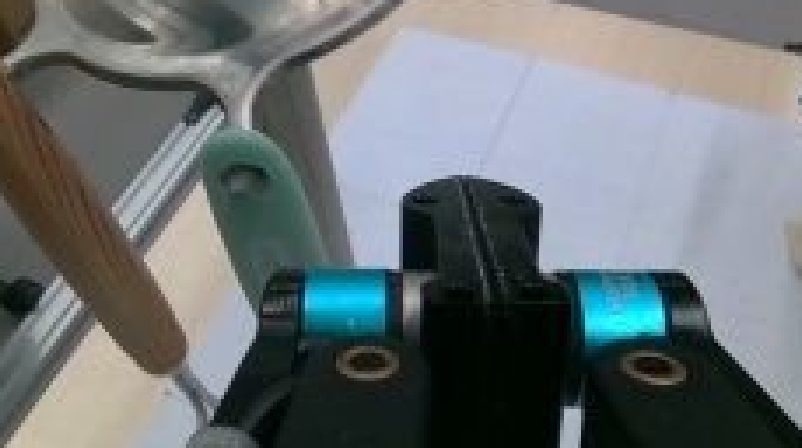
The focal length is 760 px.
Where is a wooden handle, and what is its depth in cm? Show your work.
Location: (47, 187)
Edges: (22, 222), (82, 179)
Size in pixels = √((82 - 22)² + (222 - 179)²) = 74 px
Real size ≈ 1.5 cm
Distance = focal length · real size / size in pixels = 760 · 1.5 / 74 = 15.4 cm
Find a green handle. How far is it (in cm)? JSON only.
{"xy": [250, 180], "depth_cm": 12.6}
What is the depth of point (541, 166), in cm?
60.6
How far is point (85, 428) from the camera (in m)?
0.51
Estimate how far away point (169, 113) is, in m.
1.55
